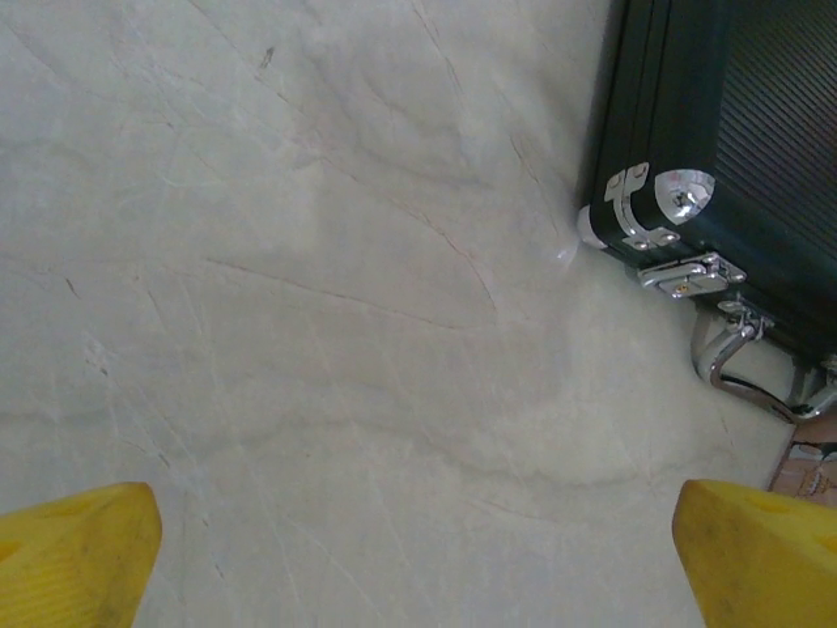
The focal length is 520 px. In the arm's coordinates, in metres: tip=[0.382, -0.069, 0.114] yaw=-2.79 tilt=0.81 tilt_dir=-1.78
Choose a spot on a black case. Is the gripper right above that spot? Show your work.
Black case: at (746, 132)
Going straight down, the gripper lands at: (280, 470)
Offset right in the picture ≈ 0.162 m
Offset up in the picture ≈ 0.129 m
Picture right, in the arm's axes = (cos(yaw), sin(yaw)) = (cos(-2.79), sin(-2.79)) = (-0.939, -0.344)
Picture up, in the arm's axes = (-sin(yaw), cos(yaw)) = (0.344, -0.939)
Move = offset right × picture right + offset up × picture up = 0.162 × (-0.939, -0.344) + 0.129 × (0.344, -0.939) = (-0.108, -0.177) m
Target = tip + move = (0.382, -0.069) + (-0.108, -0.177) = (0.274, -0.246) m
Distance to move = √((-0.108)² + (-0.177)²) = 0.207 m
Lined up (within 0.02 m)? 0.207 ≥ 0.02, so no
